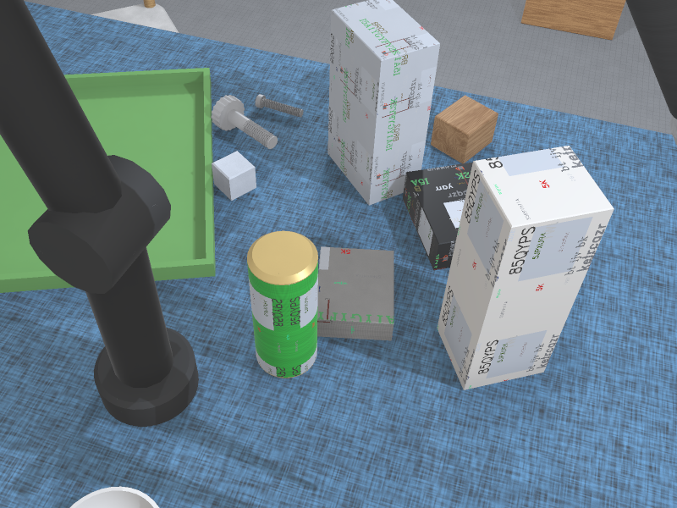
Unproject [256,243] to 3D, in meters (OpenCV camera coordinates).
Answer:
(-0.061, -0.008, 0.562)

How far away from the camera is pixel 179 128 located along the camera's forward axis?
850 millimetres

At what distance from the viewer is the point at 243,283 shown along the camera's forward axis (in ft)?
2.323

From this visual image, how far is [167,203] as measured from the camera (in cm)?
49.2

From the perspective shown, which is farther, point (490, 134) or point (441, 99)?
point (441, 99)

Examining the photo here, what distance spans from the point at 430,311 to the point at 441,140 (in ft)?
0.747

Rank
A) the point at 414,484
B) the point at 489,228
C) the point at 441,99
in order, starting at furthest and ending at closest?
the point at 441,99, the point at 414,484, the point at 489,228

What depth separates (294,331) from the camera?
58.8 centimetres

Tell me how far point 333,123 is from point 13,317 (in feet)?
1.196

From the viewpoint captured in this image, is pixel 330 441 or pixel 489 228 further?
pixel 330 441

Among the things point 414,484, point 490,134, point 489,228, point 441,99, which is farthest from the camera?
point 441,99

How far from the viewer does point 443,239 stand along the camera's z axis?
2.296ft

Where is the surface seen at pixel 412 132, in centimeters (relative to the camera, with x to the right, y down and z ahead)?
(7.3, -11.9, 73.4)

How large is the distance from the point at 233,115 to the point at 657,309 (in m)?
0.481

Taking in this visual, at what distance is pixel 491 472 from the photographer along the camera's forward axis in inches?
23.20

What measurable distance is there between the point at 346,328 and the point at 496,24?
7.638ft

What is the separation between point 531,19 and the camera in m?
2.708

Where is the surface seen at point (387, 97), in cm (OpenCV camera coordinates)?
(4.4, -14.2, 68.3)

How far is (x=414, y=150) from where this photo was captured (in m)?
0.754

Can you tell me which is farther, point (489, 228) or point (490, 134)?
point (490, 134)

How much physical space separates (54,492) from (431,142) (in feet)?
1.711

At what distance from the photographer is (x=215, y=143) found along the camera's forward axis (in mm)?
839
